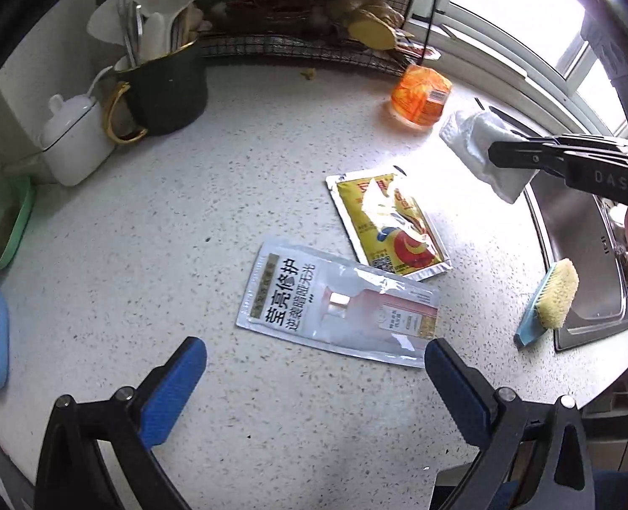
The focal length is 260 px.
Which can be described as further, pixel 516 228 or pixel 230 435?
pixel 516 228

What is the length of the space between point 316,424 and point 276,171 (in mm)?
190

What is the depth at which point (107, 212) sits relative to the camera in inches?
6.77

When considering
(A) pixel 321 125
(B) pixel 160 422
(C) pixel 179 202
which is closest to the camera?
(B) pixel 160 422

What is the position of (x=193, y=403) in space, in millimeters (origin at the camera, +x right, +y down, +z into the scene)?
(-77, 94, 131)

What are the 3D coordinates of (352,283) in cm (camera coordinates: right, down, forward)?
(2.6, 1.9, 17.3)

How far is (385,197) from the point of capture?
20.5 centimetres

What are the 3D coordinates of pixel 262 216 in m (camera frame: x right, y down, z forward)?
(-0.038, -0.028, 0.186)

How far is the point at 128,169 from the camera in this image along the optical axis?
0.191 meters

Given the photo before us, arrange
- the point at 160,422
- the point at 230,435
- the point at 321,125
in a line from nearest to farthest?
the point at 160,422 → the point at 230,435 → the point at 321,125

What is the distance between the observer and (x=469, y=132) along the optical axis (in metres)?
0.148

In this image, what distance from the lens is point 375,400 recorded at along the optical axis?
14.5 centimetres

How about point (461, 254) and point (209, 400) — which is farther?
point (461, 254)

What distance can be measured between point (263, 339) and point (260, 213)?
9.1cm

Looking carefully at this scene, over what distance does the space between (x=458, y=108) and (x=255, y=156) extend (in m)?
0.314

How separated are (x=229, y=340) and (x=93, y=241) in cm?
15.2

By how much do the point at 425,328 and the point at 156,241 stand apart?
0.208 meters

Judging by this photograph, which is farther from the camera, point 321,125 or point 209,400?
point 321,125

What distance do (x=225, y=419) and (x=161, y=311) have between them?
0.271 feet

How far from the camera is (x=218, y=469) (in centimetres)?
11.4

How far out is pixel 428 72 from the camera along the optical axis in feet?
0.708

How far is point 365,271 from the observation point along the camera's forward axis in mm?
178

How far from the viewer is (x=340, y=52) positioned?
0.253 meters
